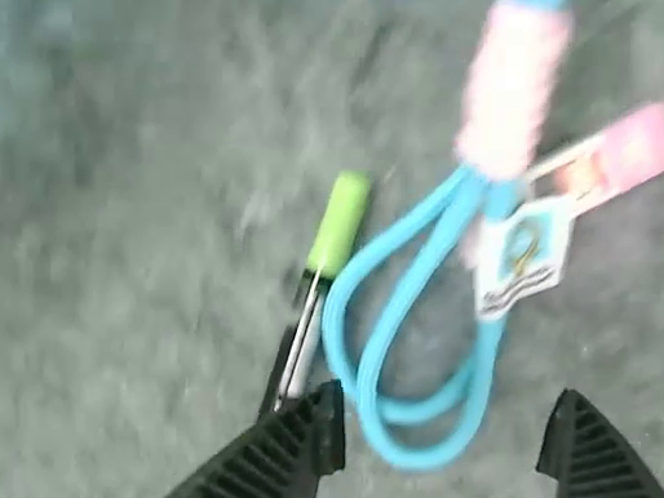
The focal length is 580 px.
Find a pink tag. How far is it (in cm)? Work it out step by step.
Pixel: (615, 154)
Edge pixels: (594, 134), (623, 191)
Size in the image = sqrt((623 - 594)**2 + (191 - 134)**2) = 64 px
Physical size ~ 1.7 cm
Distance from the camera = focal length * physical size / size in the image = 580 * 1.7 / 64 = 15.4 cm
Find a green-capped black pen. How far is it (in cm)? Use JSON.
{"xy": [333, 223], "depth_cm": 15.1}
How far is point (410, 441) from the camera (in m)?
0.174
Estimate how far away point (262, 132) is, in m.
0.154
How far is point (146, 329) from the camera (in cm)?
16.5
